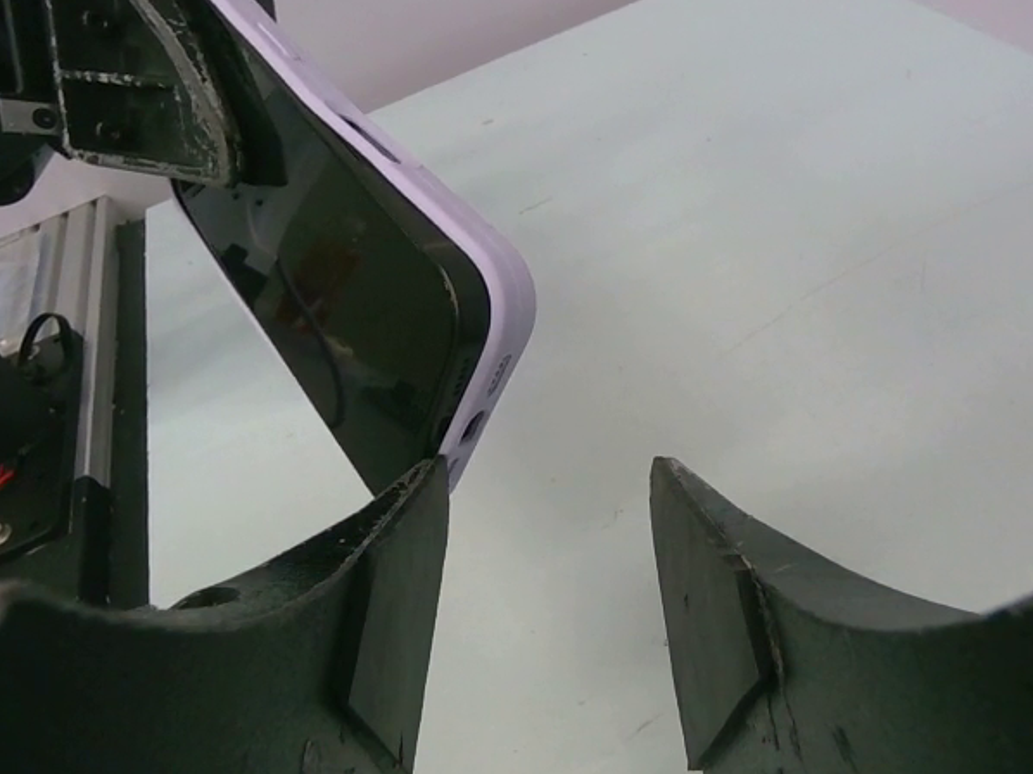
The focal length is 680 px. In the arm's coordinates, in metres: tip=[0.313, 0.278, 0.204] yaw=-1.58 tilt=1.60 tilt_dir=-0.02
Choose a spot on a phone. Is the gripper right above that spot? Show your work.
Phone: pixel (394, 303)
Spot straight below the gripper: (548, 470)
Offset right in the picture ≈ -0.020 m
Offset up in the picture ≈ 0.010 m
Picture right, in the arm's axes = (cos(yaw), sin(yaw)) = (cos(-1.58), sin(-1.58)) = (-0.009, -1.000)
Picture up, in the arm's axes = (-sin(yaw), cos(yaw)) = (1.000, -0.009)
Move = offset right × picture right + offset up × picture up = -0.020 × (-0.009, -1.000) + 0.010 × (1.000, -0.009) = (0.010, 0.020) m
New position = tip + move = (0.313, 0.278) + (0.010, 0.020) = (0.323, 0.298) m
Length of the move = √(0.010² + 0.020²) = 0.022 m
Lined up (within 0.02 m)? 0.022 ≥ 0.02, so no
